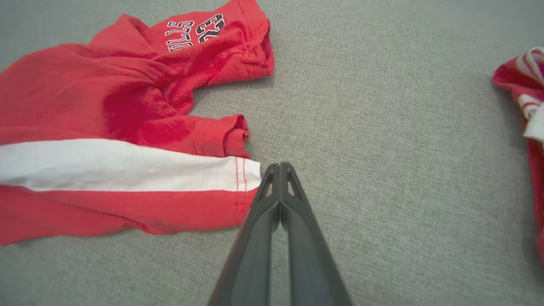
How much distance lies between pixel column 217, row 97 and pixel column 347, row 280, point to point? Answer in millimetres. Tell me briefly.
Straight line: 168 millimeters.
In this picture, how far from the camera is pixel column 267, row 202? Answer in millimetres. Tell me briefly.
78 millimeters, roughly.
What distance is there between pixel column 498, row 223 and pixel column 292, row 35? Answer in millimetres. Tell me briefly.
Roughly 227 millimeters.
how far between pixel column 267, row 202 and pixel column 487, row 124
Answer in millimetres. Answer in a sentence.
It comes to 197 millimeters.
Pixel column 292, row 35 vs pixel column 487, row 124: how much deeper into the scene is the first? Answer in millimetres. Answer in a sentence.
The gap is 56 millimeters.
